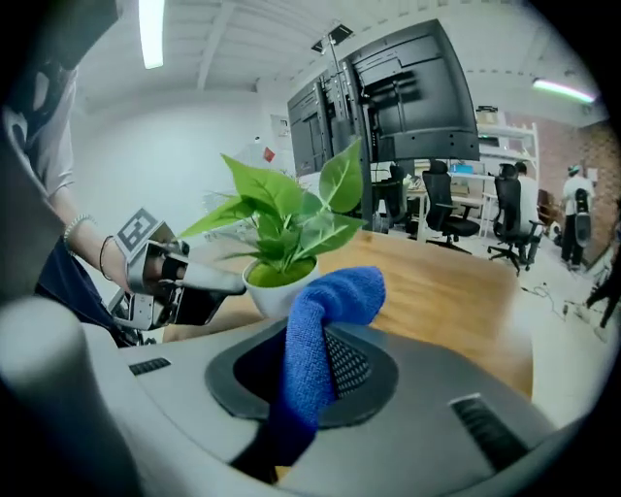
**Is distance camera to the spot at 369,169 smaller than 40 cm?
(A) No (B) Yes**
A

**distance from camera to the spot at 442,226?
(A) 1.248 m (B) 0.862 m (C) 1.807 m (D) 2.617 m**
A

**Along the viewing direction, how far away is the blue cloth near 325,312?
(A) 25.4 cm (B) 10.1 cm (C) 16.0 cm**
B

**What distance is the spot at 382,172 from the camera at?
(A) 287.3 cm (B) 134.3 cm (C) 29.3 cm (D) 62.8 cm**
B

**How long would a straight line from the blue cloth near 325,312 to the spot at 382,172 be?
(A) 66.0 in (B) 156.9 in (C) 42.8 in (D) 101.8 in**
A

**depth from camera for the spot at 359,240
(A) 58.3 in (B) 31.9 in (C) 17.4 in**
C

